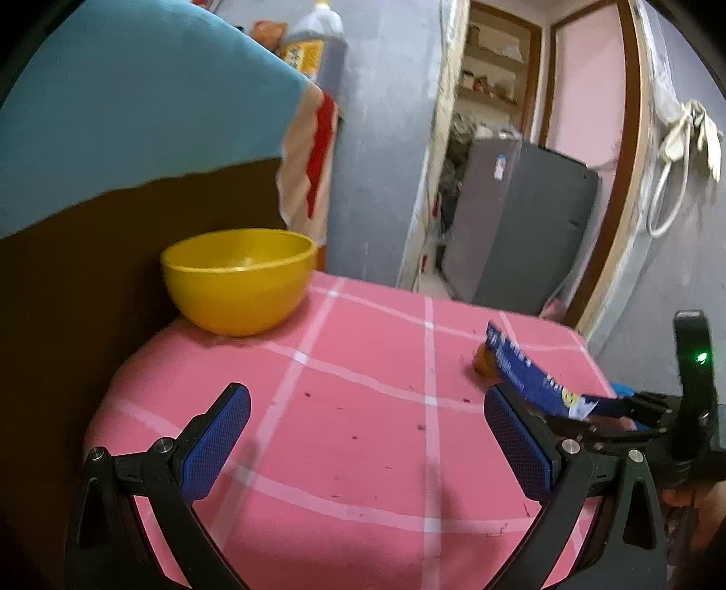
Depth-wise, the small brown scrap at x=482, y=363 or the spot at pixel x=479, y=164: which comes first?
The small brown scrap at x=482, y=363
Is the gap between the camera and the sachet at x=522, y=372 smaller than 100 mm?
Nope
Does the spot at pixel x=503, y=345 appear deeper in the image than the spot at pixel x=251, y=240?
Nope
